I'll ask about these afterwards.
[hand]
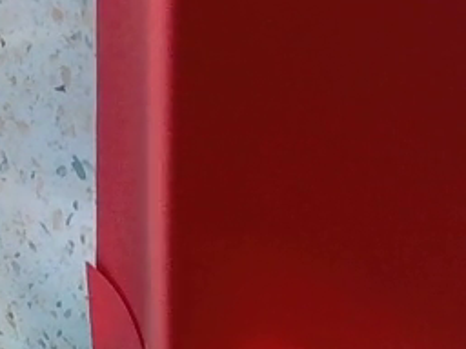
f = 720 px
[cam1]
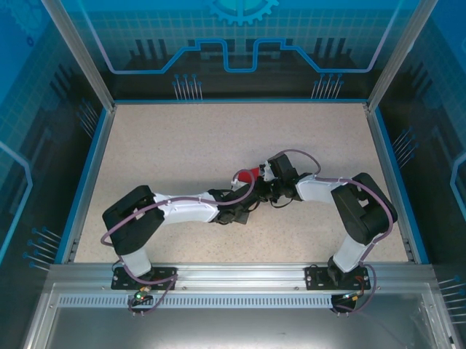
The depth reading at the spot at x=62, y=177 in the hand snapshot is 0.14 meters.
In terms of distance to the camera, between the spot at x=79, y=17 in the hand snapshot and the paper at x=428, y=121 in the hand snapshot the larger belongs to the spot at x=79, y=17 in the hand snapshot.
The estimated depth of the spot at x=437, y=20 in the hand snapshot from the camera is 0.08 meters.
